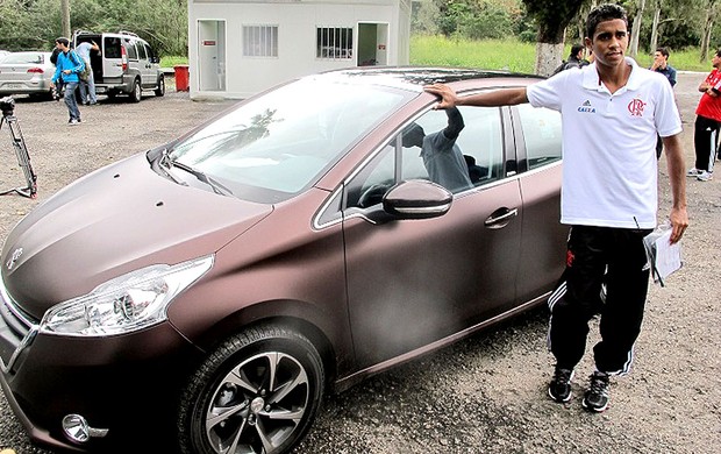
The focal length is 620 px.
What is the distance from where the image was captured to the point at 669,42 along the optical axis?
5700 centimetres

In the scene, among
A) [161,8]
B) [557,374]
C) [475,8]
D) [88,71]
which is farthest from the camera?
[475,8]

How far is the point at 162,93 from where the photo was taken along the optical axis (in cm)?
1964

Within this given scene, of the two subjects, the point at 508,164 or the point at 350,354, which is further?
the point at 508,164

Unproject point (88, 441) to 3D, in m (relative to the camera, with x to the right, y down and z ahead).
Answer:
(-0.95, 0.75, 2.17)

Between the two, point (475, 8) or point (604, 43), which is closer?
point (604, 43)

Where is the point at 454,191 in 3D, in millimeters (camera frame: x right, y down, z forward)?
(458, -174, 3039)

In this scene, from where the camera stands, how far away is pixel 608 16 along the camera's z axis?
106 inches

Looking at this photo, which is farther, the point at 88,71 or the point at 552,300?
the point at 88,71

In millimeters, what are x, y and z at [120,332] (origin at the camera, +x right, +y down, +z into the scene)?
(-814, 357, 2104)

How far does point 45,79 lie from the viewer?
16.5 metres

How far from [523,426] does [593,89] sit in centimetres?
159

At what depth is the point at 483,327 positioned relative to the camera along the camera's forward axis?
3.29 metres

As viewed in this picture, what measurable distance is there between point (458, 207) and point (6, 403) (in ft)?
7.52

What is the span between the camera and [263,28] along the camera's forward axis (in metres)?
17.6

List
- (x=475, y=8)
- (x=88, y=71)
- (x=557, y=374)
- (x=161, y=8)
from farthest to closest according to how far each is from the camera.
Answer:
1. (x=475, y=8)
2. (x=161, y=8)
3. (x=88, y=71)
4. (x=557, y=374)

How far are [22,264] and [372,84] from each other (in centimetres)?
186

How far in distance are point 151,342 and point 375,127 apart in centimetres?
137

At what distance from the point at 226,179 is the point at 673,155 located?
6.70ft

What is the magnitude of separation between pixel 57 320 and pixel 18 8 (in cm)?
4368

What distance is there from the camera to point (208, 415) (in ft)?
7.47

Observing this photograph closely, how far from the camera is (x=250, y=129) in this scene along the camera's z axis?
131 inches

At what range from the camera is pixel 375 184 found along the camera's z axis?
2750 millimetres
